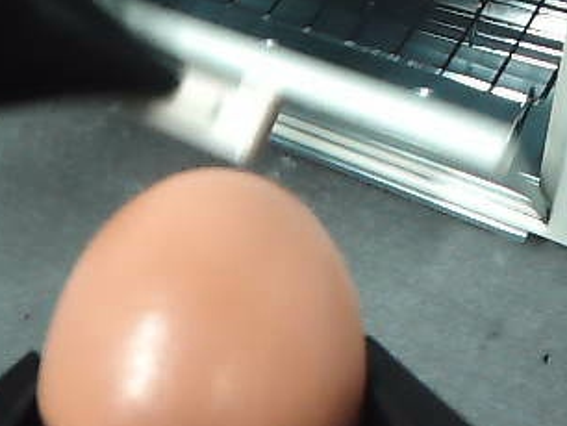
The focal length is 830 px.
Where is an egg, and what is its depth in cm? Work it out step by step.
Pixel: (204, 356)
Edges: (37, 391), (362, 391)
Apparent size = 362 - 37 = 325 px
Physical size ≈ 3.9 cm
Depth = focal length × physical size / apparent size = 830 × 3.9 / 325 = 10.0 cm
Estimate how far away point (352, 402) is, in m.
0.100
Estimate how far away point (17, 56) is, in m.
0.284
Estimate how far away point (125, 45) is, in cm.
29.9
